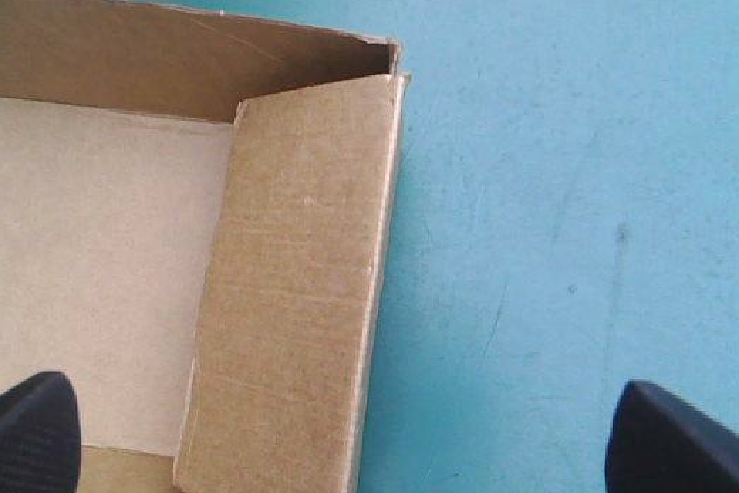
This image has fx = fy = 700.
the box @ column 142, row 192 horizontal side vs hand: Left
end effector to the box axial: 25.7 cm
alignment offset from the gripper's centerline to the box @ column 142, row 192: 10.6 cm left; 3.5 cm down
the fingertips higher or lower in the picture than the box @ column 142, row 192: Lower
